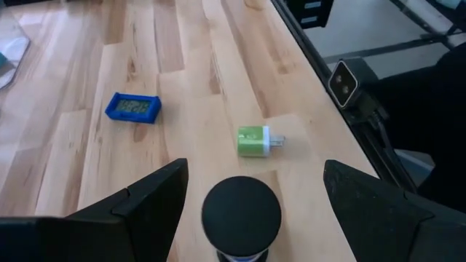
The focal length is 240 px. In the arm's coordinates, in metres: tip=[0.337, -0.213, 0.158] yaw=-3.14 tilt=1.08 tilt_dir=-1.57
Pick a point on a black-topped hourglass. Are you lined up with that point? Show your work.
Black-topped hourglass: at (242, 214)
Where the gripper would land if it went straight down: (251, 207)
Offset right in the picture: about -0.006 m
Offset up in the picture: about -0.004 m
Picture right, in the arm's axes = (cos(yaw), sin(yaw)) = (cos(-3.14), sin(-3.14)) = (-1.000, -0.002)
Picture up, in the arm's axes = (-sin(yaw), cos(yaw)) = (0.002, -1.000)
Move = offset right * picture right + offset up * picture up = -0.006 * (-1.000, -0.002) + (-0.004) * (0.002, -1.000) = (0.006, 0.004) m
New position = tip + move = (0.337, -0.213) + (0.006, 0.004) = (0.343, -0.209) m
Distance to move = sqrt(0.006^2 + 0.004^2) = 0.007 m
Lined up (within 0.02 m)? 0.007 < 0.02, so yes
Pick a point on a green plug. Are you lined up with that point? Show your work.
Green plug: at (254, 140)
Where the gripper would land if it went straight down: (251, 207)
Offset right in the picture: about 0.010 m
Offset up in the picture: about 0.099 m
Picture right, in the arm's axes = (cos(yaw), sin(yaw)) = (cos(-3.14), sin(-3.14)) = (-1.000, -0.002)
Picture up, in the arm's axes = (-sin(yaw), cos(yaw)) = (0.002, -1.000)
Move = offset right * picture right + offset up * picture up = 0.010 * (-1.000, -0.002) + 0.099 * (0.002, -1.000) = (-0.010, -0.099) m
New position = tip + move = (0.337, -0.213) + (-0.010, -0.099) = (0.327, -0.312) m
Distance to move = sqrt((-0.010)^2 + (-0.099)^2) = 0.100 m
Lined up (within 0.02 m)? 0.100 >= 0.02, so no
